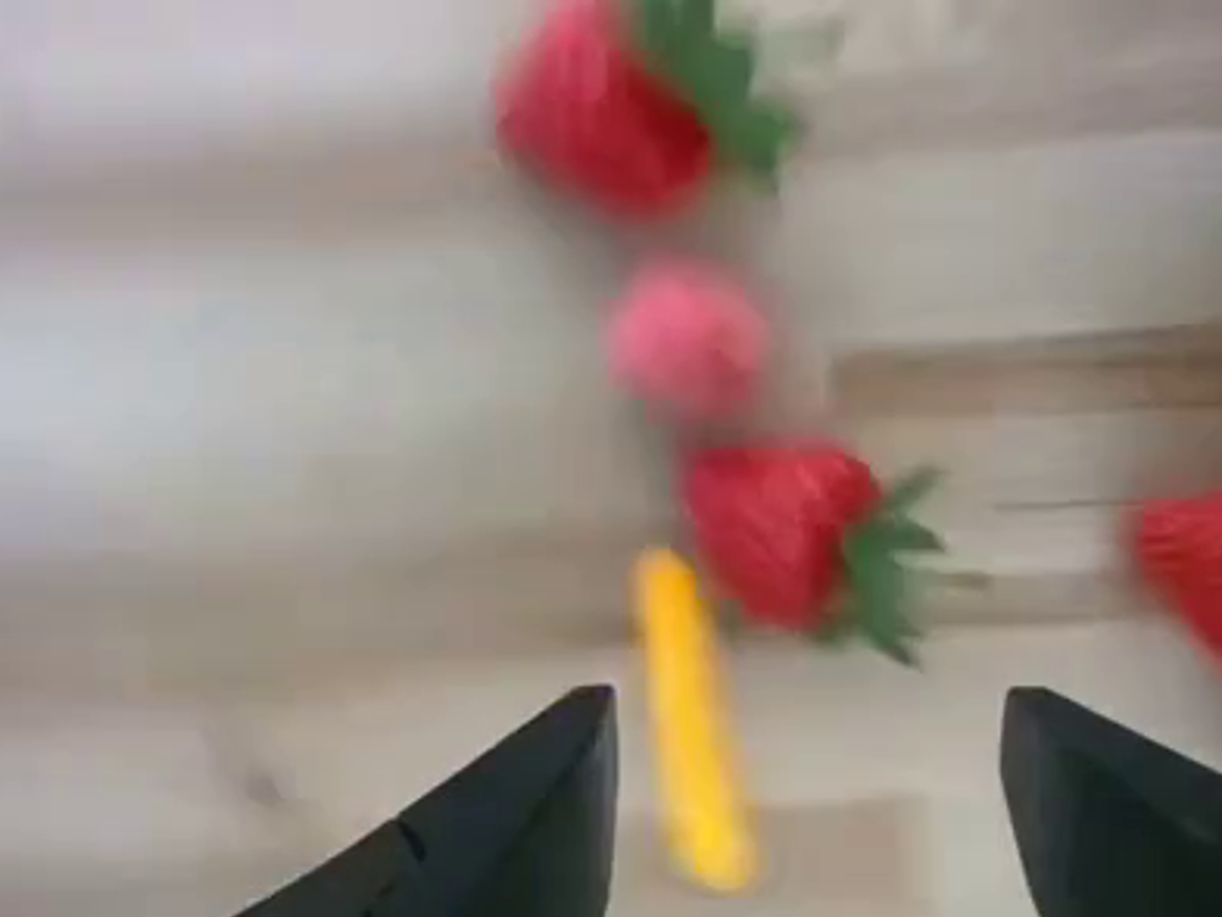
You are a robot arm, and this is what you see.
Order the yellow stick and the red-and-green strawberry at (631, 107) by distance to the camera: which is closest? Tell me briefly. the red-and-green strawberry
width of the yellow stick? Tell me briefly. Something like 1.5 cm.
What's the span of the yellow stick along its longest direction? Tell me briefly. Roughly 6.7 cm.
